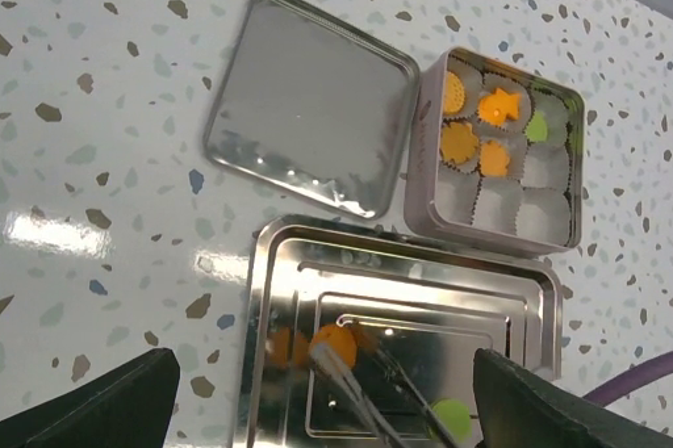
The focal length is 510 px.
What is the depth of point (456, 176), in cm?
51.5
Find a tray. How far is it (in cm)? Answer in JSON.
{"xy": [440, 302], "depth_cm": 52.2}
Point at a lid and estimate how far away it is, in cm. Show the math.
Position in the image: (312, 114)
Edges: (227, 70), (406, 133)
Apparent span = sqrt((406 - 227)^2 + (133 - 70)^2) = 190 px
Real span: about 18.4 cm
Distance from the camera = focal length * real span / apparent span = 510 * 18.4 / 190 = 49.4 cm
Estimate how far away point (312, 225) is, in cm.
46.8
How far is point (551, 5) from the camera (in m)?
0.63
